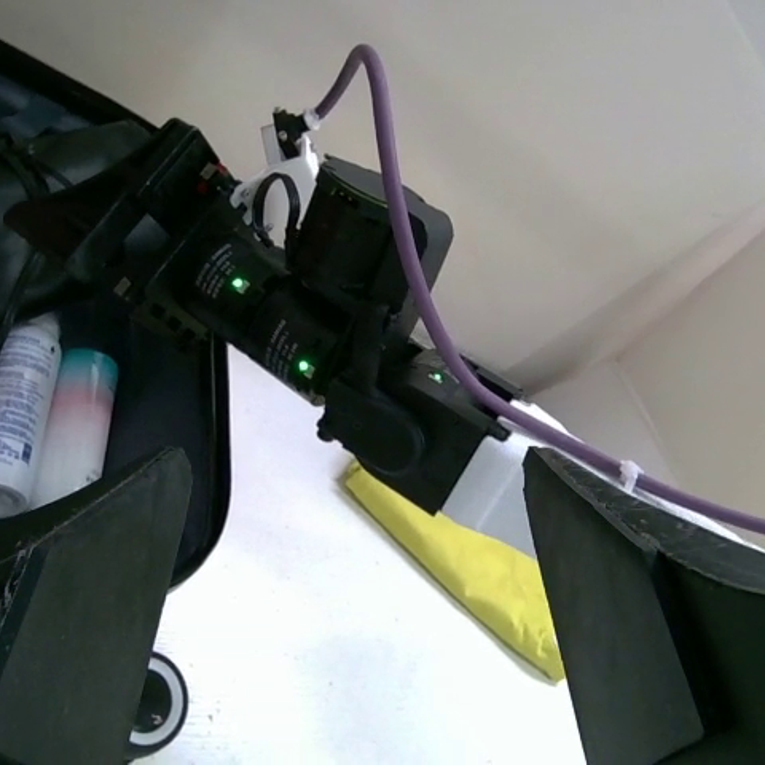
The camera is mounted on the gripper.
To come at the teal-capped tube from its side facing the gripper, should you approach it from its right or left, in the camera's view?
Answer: Right
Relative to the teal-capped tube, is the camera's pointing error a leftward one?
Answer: No
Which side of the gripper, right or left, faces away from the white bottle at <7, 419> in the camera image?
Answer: Right
